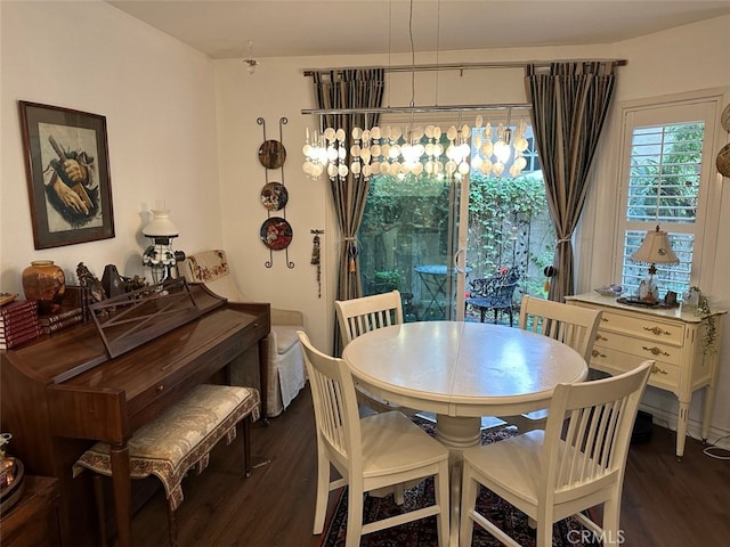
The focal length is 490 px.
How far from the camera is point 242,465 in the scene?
2793 millimetres

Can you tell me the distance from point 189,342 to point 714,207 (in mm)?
3184

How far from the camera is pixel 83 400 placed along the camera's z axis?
1777mm

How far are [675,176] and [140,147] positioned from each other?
3.44 m

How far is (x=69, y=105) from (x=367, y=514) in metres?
2.55

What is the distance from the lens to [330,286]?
413 cm

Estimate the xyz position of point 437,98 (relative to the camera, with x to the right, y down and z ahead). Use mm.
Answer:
(552, -1334, 3717)

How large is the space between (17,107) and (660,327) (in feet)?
11.7

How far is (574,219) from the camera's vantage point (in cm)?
360

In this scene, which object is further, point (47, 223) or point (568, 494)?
point (47, 223)

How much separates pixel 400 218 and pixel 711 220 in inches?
83.5

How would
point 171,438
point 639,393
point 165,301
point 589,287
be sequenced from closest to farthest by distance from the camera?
point 639,393
point 171,438
point 165,301
point 589,287

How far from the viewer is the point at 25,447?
6.12ft

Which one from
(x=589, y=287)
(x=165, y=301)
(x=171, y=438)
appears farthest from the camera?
(x=589, y=287)

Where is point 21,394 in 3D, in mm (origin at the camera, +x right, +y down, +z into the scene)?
(-1279, 452, 1814)

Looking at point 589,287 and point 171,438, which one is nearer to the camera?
point 171,438

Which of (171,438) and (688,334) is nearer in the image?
(171,438)

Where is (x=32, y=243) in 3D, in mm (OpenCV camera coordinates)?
(-1573, -143, 2309)

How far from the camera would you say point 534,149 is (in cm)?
369

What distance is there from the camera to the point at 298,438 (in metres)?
3.11

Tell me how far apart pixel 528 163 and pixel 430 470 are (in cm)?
267

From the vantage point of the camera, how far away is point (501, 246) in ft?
13.2

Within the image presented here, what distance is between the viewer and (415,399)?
195 cm
